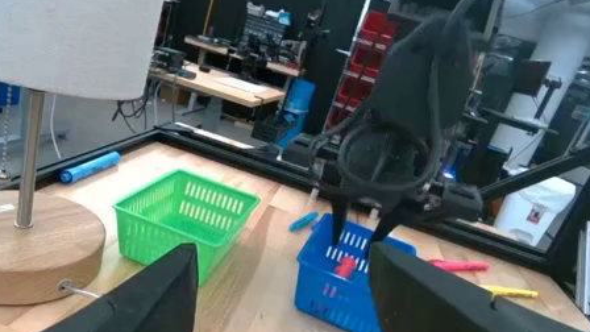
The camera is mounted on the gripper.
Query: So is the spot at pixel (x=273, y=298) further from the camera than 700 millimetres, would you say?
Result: no
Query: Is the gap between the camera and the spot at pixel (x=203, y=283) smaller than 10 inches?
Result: no
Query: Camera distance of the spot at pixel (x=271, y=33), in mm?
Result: approximately 5184 millimetres
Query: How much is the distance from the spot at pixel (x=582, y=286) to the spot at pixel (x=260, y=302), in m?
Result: approximately 0.537 metres
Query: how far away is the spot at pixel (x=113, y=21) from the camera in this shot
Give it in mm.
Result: approximately 276 millimetres
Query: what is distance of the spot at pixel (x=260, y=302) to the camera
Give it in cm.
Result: approximately 41.2 centimetres
